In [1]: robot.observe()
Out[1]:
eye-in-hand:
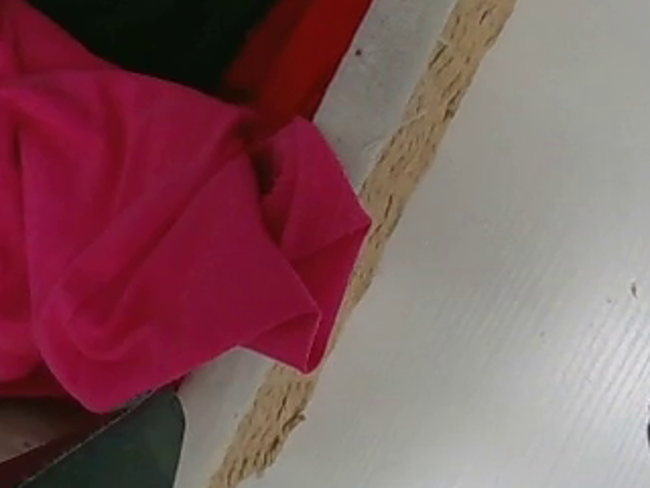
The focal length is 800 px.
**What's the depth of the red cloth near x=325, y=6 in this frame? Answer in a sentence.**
Looking through the camera, the red cloth near x=325, y=6 is about 12.6 inches away.

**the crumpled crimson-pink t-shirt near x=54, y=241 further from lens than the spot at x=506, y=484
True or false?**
false

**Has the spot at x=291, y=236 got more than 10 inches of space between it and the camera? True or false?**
false

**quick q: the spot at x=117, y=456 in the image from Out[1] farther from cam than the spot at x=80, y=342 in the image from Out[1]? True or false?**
false

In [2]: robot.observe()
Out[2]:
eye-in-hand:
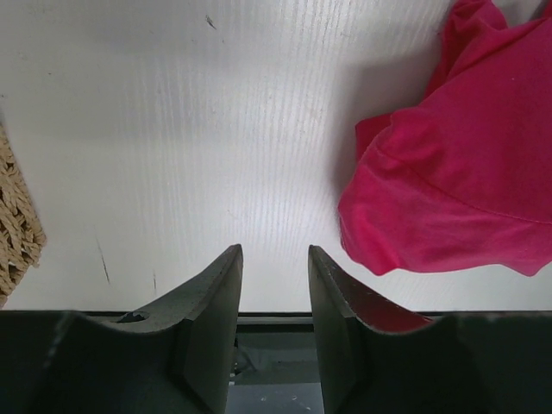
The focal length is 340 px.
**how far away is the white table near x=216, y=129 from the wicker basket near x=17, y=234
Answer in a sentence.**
Measured point to point, the wicker basket near x=17, y=234 and the white table near x=216, y=129 are 5.9 inches apart.

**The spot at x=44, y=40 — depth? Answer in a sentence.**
The spot at x=44, y=40 sits 7.0 inches from the camera.

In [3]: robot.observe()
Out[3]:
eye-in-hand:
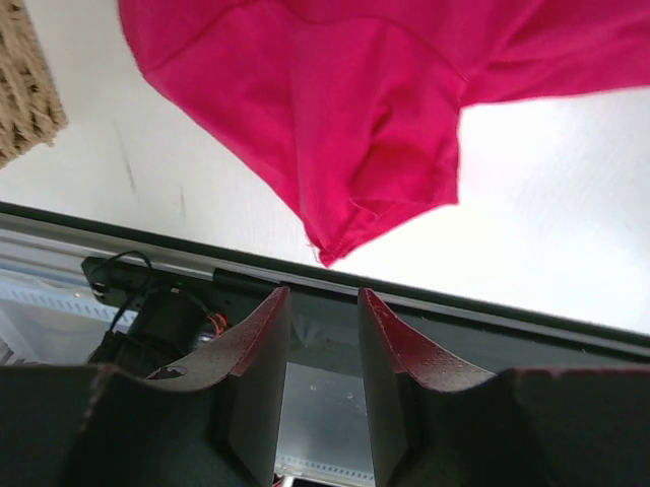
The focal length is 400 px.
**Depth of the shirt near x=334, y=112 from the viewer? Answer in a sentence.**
The estimated depth of the shirt near x=334, y=112 from the camera is 8.5 inches.

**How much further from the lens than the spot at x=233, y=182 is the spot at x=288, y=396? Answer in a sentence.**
The depth offset of the spot at x=288, y=396 relative to the spot at x=233, y=182 is 8.9 inches.

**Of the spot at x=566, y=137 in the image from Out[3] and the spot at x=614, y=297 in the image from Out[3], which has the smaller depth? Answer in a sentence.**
Between the spot at x=614, y=297 in the image from Out[3] and the spot at x=566, y=137 in the image from Out[3], the nearer to the camera turns out to be the spot at x=566, y=137 in the image from Out[3].

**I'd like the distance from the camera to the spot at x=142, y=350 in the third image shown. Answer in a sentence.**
The depth of the spot at x=142, y=350 in the third image shown is 12.4 inches.

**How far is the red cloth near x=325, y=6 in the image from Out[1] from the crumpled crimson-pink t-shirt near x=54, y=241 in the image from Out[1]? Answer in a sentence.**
distance from the red cloth near x=325, y=6 in the image from Out[1] to the crumpled crimson-pink t-shirt near x=54, y=241 in the image from Out[1] is roughly 5.4 inches

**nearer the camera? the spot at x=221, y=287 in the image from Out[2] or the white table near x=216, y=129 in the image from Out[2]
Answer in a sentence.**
Of the spot at x=221, y=287 in the image from Out[2] and the white table near x=216, y=129 in the image from Out[2], nearest the camera position is the spot at x=221, y=287 in the image from Out[2].

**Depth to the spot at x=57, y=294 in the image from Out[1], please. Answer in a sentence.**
The spot at x=57, y=294 in the image from Out[1] sits 9.7 inches from the camera.

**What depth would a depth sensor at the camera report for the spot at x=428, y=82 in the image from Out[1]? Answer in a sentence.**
In camera coordinates, the spot at x=428, y=82 in the image from Out[1] has a depth of 9.8 inches.

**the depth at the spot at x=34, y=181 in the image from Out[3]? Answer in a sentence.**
The camera sees the spot at x=34, y=181 in the image from Out[3] at a depth of 13.2 inches.

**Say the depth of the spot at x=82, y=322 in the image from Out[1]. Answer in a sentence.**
The camera is separated from the spot at x=82, y=322 in the image from Out[1] by 9.6 inches.

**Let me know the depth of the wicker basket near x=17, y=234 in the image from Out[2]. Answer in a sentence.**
The wicker basket near x=17, y=234 in the image from Out[2] has a depth from the camera of 8.8 inches.

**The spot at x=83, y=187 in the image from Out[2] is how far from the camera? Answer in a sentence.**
The spot at x=83, y=187 in the image from Out[2] appears at a camera distance of 9.4 inches.

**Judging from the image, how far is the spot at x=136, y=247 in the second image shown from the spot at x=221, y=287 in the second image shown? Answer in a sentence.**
distance from the spot at x=136, y=247 in the second image shown to the spot at x=221, y=287 in the second image shown is roughly 8.2 inches

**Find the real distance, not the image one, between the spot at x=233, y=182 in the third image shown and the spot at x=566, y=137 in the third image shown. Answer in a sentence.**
Measured point to point, the spot at x=233, y=182 in the third image shown and the spot at x=566, y=137 in the third image shown are 8.7 inches apart.

